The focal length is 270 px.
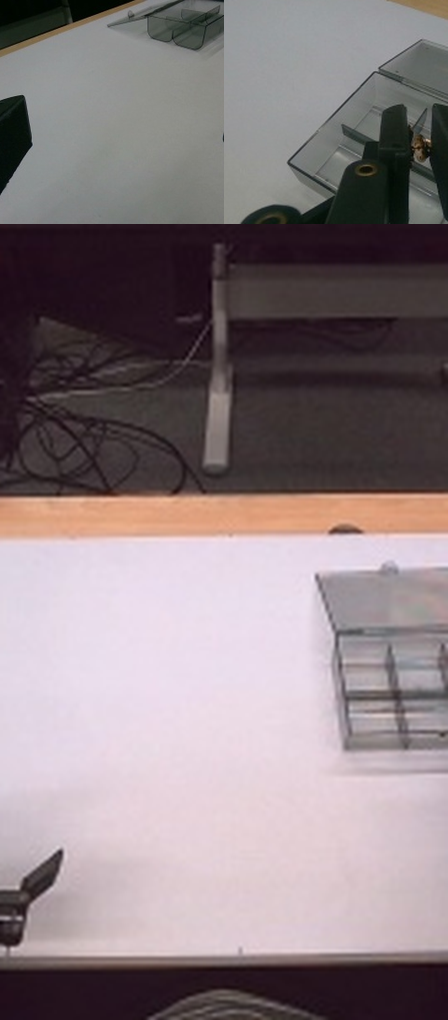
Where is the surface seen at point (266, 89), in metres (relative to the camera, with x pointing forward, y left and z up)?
(0.337, 0.079, 0.027)

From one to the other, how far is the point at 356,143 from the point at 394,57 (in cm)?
13.8

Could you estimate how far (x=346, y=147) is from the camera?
0.263 m

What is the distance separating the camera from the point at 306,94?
32.3cm

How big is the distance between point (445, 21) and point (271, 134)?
28.6 cm

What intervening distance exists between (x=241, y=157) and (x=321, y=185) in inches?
4.47

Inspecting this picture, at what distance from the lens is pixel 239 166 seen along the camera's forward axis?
27.4cm

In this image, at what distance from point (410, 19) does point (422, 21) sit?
0.019 m

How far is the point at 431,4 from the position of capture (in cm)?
42.6

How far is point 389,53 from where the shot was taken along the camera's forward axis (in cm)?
34.6

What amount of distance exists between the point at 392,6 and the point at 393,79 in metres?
0.212

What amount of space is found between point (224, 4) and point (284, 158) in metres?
0.337

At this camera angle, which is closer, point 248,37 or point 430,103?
point 430,103

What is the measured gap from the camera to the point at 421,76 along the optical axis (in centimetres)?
30.7

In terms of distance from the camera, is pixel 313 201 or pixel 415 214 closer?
pixel 415 214

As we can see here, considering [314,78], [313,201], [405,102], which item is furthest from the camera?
[314,78]

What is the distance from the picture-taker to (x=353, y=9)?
426mm

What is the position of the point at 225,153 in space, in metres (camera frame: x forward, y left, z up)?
(0.287, 0.104, -0.040)

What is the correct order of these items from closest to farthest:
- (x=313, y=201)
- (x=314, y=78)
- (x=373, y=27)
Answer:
(x=313, y=201)
(x=314, y=78)
(x=373, y=27)

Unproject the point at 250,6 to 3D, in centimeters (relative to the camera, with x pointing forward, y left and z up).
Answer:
(47.0, 13.5, 17.2)

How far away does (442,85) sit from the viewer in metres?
0.293

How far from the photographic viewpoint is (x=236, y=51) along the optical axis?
394 millimetres
